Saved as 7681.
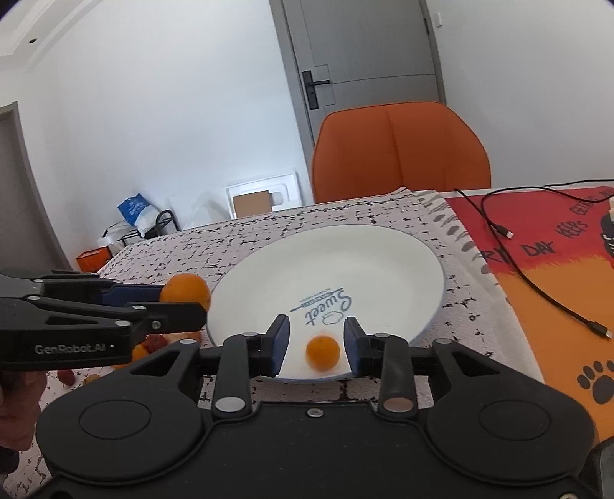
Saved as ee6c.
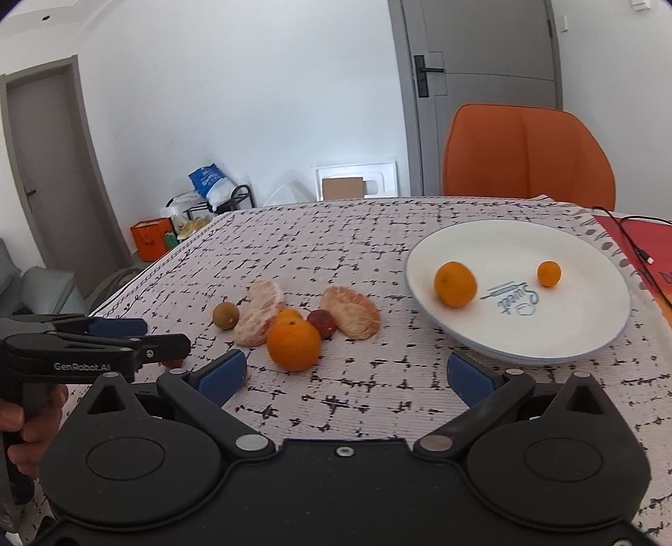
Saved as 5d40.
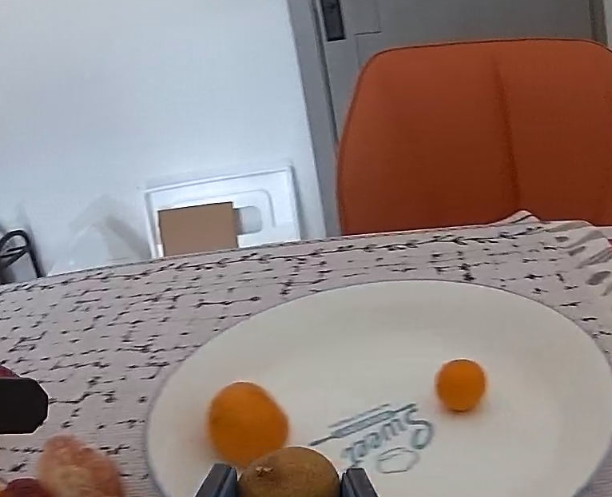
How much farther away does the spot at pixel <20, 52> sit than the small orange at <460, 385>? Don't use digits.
One hundred forty-four centimetres
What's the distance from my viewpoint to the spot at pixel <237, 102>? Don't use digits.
One hundred seventy-one centimetres
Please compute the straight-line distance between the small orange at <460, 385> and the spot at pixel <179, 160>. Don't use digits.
One hundred sixty-three centimetres
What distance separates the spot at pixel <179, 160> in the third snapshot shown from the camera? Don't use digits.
One hundred eighty centimetres
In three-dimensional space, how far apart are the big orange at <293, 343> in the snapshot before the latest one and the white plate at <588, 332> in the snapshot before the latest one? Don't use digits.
Twenty-three centimetres
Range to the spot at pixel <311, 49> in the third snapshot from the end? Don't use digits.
One hundred thirty-one centimetres
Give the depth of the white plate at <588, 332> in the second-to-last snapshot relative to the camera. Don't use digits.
Eighteen centimetres
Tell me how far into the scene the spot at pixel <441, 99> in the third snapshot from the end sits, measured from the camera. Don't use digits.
One hundred thirty-nine centimetres
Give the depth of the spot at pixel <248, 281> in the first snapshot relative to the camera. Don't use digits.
Twenty-nine centimetres
